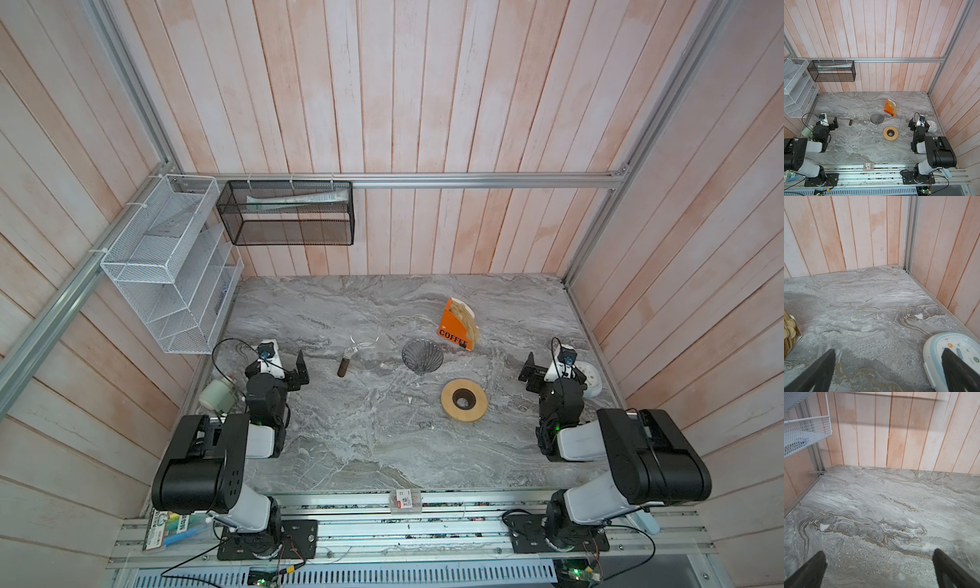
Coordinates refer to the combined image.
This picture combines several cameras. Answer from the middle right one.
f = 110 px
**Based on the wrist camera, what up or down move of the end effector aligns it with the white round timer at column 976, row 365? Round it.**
Down: 3 inches.

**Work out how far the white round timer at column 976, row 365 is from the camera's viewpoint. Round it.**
6 inches.

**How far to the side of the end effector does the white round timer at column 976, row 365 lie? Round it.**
Right: 5 inches.

